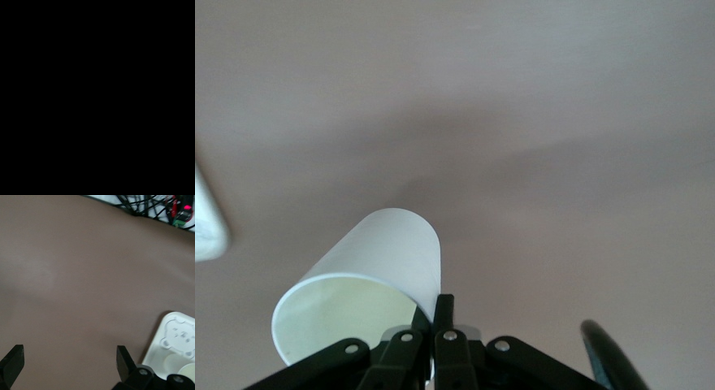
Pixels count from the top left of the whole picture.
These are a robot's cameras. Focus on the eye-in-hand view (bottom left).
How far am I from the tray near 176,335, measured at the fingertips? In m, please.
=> 0.360 metres
